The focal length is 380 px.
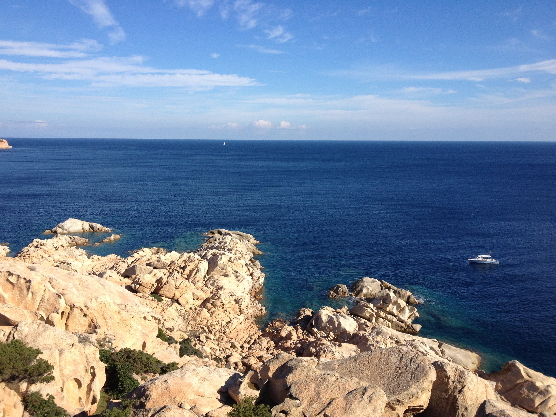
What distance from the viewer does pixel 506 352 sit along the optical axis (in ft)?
160

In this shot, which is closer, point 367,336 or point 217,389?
point 217,389

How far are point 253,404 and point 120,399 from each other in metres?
10.4

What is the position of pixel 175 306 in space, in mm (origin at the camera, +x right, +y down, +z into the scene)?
(-13902, 13254, 51969)

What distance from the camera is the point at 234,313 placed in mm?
53906

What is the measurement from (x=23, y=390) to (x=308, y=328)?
35.1 metres

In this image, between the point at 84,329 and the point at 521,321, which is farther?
the point at 521,321

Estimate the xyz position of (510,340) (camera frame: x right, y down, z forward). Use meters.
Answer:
(30.99, 17.57, 51.00)

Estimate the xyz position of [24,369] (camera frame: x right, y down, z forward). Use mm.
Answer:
(-14108, 8961, 21312)

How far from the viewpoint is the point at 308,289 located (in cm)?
6562

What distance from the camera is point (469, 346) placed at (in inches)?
1978

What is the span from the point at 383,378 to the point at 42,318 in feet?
85.4

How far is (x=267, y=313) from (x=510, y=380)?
32614 mm

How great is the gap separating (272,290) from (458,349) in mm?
29588

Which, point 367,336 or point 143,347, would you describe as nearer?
point 143,347

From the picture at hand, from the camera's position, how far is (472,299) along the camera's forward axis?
204 feet

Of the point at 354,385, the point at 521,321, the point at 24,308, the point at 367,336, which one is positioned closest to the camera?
the point at 354,385

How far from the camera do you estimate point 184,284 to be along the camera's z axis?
55031 mm

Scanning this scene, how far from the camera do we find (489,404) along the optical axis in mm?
21469

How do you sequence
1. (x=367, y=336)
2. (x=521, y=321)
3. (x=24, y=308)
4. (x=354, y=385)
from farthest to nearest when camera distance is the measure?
(x=521, y=321) > (x=367, y=336) > (x=24, y=308) > (x=354, y=385)

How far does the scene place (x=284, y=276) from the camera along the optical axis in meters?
70.7

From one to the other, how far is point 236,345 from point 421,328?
87.7 feet

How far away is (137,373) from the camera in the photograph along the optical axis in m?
28.4
